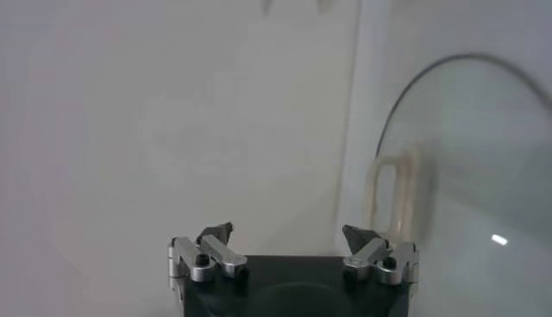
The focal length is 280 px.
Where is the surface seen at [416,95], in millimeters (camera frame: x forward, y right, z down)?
(321, 158, -73)

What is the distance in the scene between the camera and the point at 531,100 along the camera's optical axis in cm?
18.4

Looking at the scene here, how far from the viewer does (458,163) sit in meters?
0.25

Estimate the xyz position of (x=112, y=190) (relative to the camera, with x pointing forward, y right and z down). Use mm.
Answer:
(593, -347, 65)

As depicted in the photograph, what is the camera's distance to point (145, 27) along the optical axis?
1.734 feet

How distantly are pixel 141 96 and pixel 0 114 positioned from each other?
28.1cm

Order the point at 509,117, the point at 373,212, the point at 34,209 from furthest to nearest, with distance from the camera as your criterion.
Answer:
the point at 34,209, the point at 373,212, the point at 509,117

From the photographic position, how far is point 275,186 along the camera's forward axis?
0.60 m

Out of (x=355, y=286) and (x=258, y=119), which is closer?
(x=355, y=286)

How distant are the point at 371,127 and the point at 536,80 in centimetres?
27.0

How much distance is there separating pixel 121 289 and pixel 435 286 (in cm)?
64.7

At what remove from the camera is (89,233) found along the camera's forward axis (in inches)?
23.94

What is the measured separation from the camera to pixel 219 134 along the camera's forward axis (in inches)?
22.73

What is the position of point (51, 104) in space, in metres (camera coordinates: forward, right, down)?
(0.556, -0.448, -0.109)

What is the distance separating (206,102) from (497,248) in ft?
1.65

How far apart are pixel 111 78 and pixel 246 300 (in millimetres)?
567

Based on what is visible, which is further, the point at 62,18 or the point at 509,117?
the point at 62,18

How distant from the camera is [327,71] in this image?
21.99 inches

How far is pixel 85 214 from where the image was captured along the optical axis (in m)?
0.60

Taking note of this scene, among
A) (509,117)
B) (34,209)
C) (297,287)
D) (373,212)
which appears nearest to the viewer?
(297,287)

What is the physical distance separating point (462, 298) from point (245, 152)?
0.43 meters

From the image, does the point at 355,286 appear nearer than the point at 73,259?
Yes

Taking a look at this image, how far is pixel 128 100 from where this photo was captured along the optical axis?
559 mm
